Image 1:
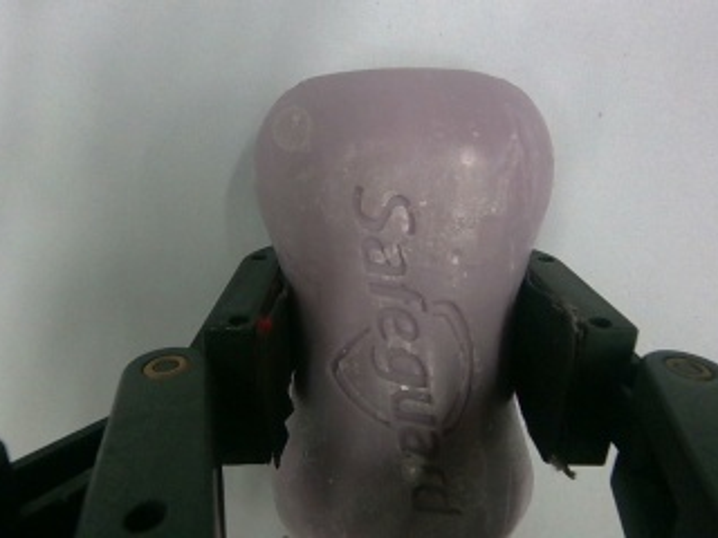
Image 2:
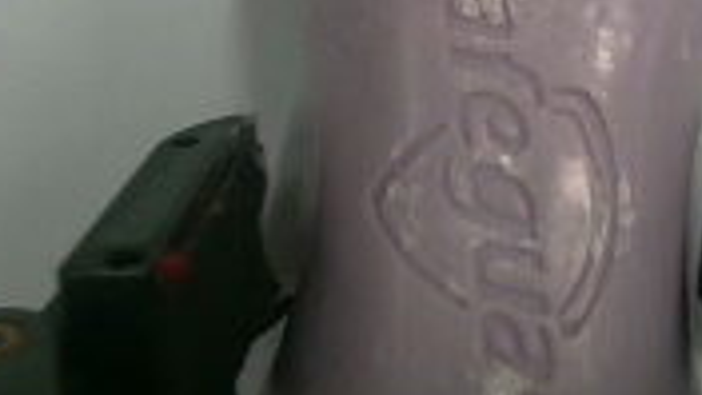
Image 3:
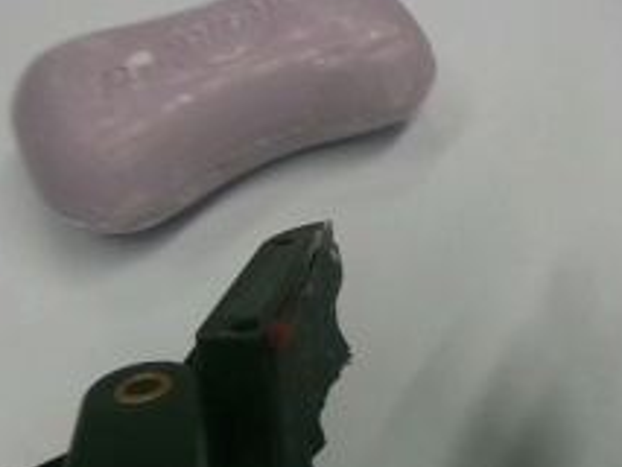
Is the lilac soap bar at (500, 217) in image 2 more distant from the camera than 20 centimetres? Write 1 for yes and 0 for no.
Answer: 0
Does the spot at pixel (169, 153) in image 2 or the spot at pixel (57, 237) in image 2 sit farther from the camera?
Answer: The spot at pixel (57, 237) in image 2.
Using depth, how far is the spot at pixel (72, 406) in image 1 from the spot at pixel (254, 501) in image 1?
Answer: 4.9 centimetres.
